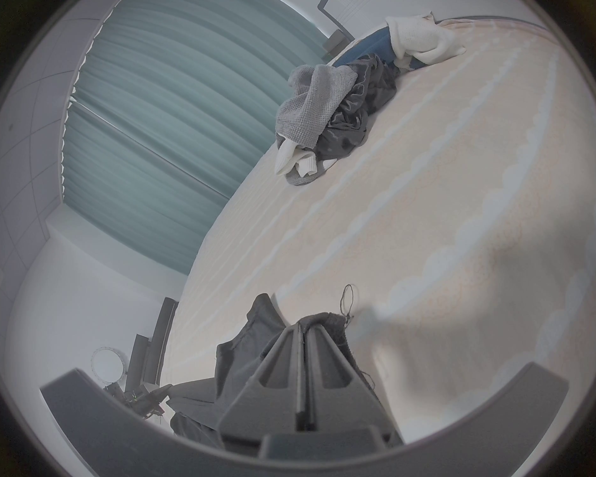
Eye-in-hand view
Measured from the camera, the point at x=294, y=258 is 20.3 cm away.
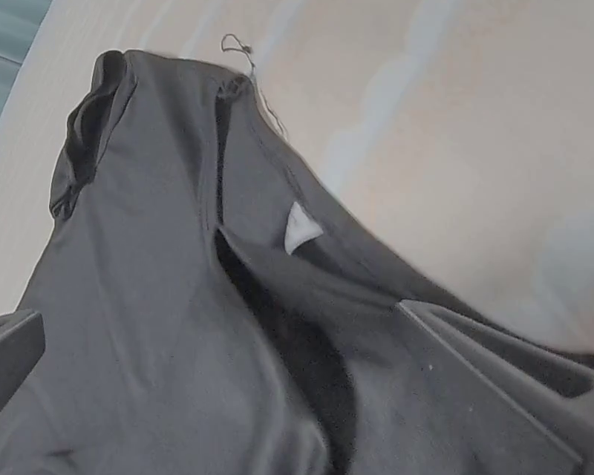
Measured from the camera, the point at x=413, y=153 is 12.0 cm away.
